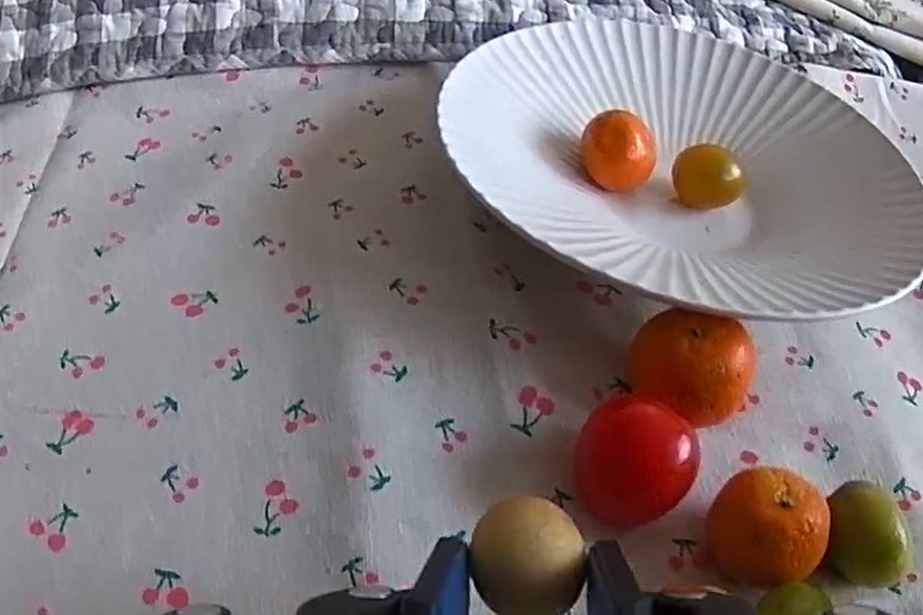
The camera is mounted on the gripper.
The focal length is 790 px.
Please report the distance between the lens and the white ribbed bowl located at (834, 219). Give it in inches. ~12.6 in
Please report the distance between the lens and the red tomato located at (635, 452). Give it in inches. ~8.7 in
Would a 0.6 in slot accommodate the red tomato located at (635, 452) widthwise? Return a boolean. false
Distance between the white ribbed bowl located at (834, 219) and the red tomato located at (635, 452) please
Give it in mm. ~169 mm
